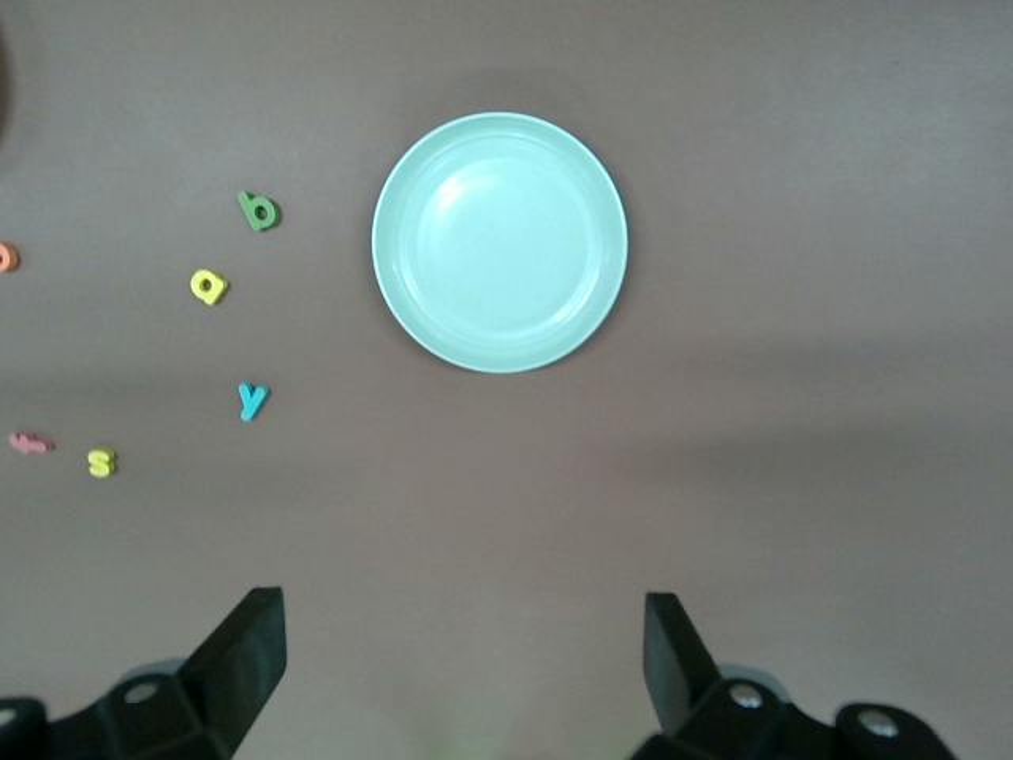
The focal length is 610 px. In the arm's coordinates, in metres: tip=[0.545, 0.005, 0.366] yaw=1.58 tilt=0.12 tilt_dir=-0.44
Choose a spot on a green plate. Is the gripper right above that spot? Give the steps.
Green plate: pixel (500, 243)
Where the gripper would land: (514, 362)
Error right in the picture ≈ -0.010 m
Error up in the picture ≈ 0.096 m
Picture right, in the arm's axes = (cos(yaw), sin(yaw)) = (cos(1.58), sin(1.58)) = (-0.009, 1.000)
Picture up, in the arm's axes = (-sin(yaw), cos(yaw)) = (-1.000, -0.009)
Move = error right × picture right + error up × picture up = -0.010 × (-0.009, 1.000) + 0.096 × (-1.000, -0.009) = (-0.096, -0.011) m
Goal = tip + move = (0.545, 0.005) + (-0.096, -0.011) = (0.449, -0.006) m
Distance to move = √((-0.096)² + (-0.011)²) = 0.097 m
Lined up (within 0.02 m)? 0.097 ≥ 0.02, so no
